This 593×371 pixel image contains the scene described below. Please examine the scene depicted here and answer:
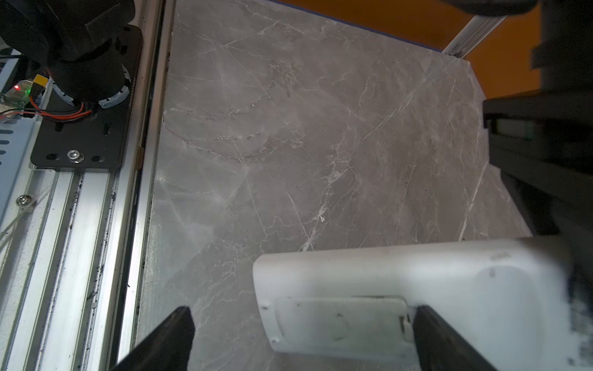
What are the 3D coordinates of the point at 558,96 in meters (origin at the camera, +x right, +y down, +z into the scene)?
(0.074, -0.023, 0.065)

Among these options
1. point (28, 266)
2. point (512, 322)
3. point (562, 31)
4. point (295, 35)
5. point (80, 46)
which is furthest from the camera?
point (295, 35)

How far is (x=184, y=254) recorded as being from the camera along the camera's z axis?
0.259 metres

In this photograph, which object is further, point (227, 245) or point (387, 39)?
point (387, 39)

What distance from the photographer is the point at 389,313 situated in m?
0.098

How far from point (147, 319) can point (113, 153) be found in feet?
0.530

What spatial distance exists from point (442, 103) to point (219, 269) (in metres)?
0.539

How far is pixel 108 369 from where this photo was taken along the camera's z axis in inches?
8.61

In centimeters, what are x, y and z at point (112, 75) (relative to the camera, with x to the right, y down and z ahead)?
(-19.2, -10.8, 26.2)

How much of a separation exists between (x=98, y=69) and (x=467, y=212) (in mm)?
546

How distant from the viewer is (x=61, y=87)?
25.3 centimetres

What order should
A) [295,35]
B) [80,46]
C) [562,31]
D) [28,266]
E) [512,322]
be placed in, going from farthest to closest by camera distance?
[295,35], [28,266], [80,46], [512,322], [562,31]

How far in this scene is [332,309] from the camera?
10.7 centimetres

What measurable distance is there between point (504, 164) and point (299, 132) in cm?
29.1

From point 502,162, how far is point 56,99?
38.1 cm

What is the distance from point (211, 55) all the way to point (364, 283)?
0.377 metres

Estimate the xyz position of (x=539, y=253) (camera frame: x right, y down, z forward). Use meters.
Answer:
(0.083, 0.022, 0.080)

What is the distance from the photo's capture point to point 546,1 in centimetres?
6.8

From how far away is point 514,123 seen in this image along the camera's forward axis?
8.6cm

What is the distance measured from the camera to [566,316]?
7.8 cm

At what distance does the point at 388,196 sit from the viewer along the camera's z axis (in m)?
0.372

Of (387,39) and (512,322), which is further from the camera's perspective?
(387,39)

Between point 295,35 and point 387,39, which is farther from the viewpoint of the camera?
point 387,39
